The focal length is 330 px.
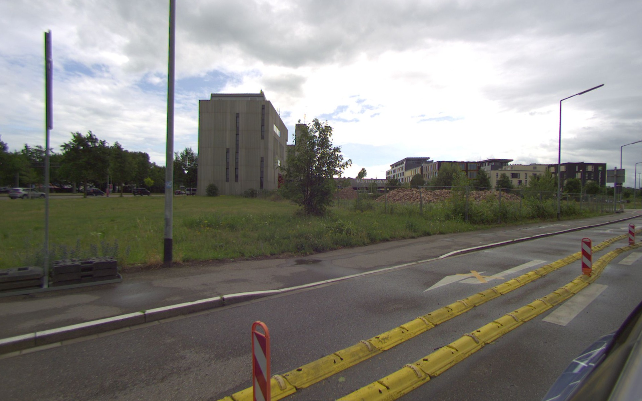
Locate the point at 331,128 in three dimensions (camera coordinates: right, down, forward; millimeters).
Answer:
(835, -3651, 18332)

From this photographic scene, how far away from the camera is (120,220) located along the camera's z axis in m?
15.6

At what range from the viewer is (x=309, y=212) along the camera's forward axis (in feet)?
59.2

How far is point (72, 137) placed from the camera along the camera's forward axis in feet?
174

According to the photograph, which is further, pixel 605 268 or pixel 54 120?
pixel 605 268

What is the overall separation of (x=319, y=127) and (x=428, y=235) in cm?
884

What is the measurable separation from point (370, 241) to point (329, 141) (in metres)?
9.32

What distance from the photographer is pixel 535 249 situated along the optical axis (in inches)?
392

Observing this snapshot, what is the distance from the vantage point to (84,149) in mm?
52330

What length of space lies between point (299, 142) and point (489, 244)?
11.5 metres

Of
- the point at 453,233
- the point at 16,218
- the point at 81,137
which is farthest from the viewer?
the point at 81,137

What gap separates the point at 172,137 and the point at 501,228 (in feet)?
49.2

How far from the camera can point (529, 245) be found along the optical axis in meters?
10.9

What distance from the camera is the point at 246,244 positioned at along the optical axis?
846cm

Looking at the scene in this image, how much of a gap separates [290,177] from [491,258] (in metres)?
12.2

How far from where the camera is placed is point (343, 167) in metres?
18.3

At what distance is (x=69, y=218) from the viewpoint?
16994mm

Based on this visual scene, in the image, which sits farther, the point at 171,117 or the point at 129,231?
the point at 129,231

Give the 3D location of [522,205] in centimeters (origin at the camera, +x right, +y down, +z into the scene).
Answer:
(1259, 52, 2033)

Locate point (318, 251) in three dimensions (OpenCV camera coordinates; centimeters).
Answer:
(4, 138, 877)

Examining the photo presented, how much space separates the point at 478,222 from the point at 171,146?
14.9 m

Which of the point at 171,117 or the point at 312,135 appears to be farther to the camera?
the point at 312,135

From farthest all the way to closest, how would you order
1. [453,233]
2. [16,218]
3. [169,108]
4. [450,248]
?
1. [16,218]
2. [453,233]
3. [450,248]
4. [169,108]
